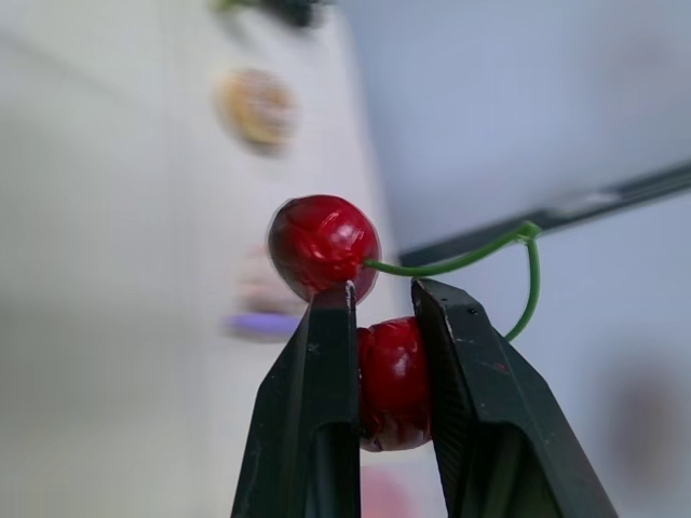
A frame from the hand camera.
Please tell me the depth of the spot at (609, 204) as seen from the camera. (in cm)
61.8 centimetres
How much is the distance from the spot at (316, 272) to the spot at (447, 289), in cm?
3.1 centimetres
So how far away from us is the spot at (246, 109) in this picture, in cm?
39.0 centimetres
Estimate the camera's range to the spot at (374, 375). (in cm)
8.0 centimetres
